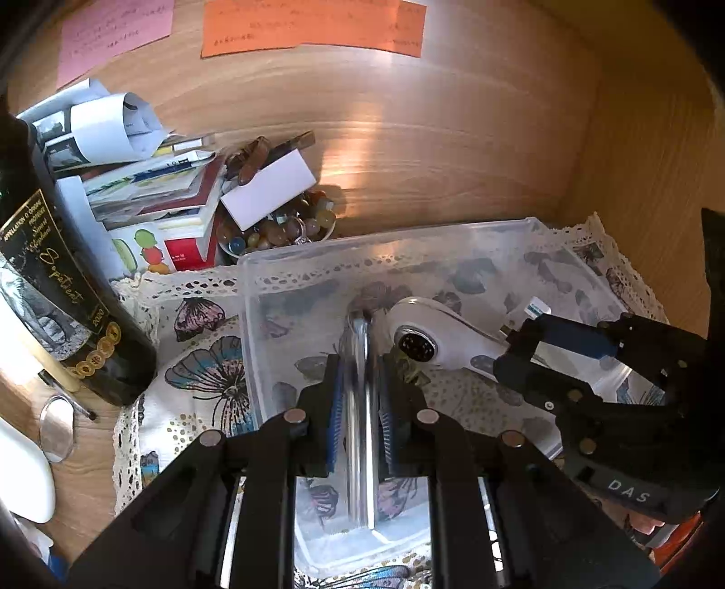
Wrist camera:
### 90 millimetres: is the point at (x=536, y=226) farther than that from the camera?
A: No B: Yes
B

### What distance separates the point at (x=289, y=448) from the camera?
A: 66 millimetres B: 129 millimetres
A

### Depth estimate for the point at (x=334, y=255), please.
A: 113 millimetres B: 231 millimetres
B

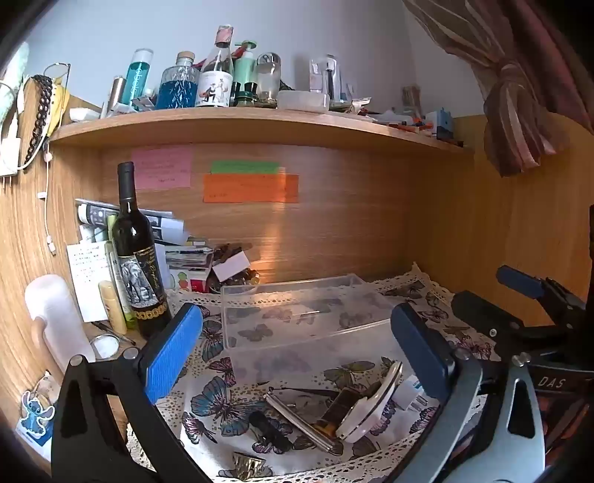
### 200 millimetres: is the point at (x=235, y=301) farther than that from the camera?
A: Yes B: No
A

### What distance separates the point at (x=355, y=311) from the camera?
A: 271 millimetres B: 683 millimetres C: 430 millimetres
C

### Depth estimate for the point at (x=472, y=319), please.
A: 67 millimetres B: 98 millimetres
B

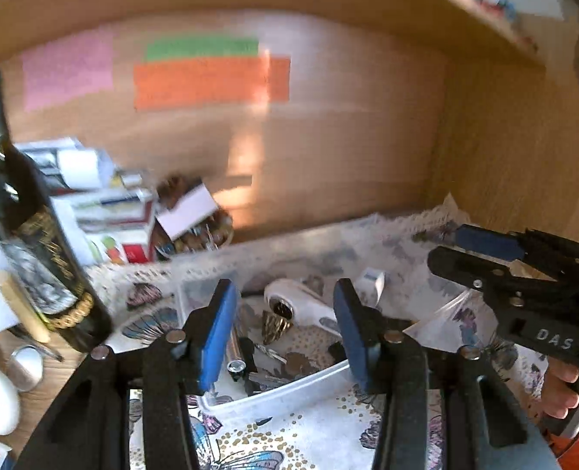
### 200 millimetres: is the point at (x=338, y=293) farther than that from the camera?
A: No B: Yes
A

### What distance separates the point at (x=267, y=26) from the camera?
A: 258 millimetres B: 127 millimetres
A

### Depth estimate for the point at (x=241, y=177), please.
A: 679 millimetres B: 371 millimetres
B

